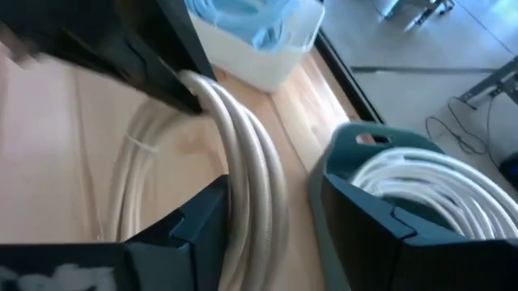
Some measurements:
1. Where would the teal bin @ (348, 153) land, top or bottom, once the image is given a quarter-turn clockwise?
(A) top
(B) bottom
B
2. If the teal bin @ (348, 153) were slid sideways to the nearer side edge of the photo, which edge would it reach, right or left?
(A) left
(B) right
B
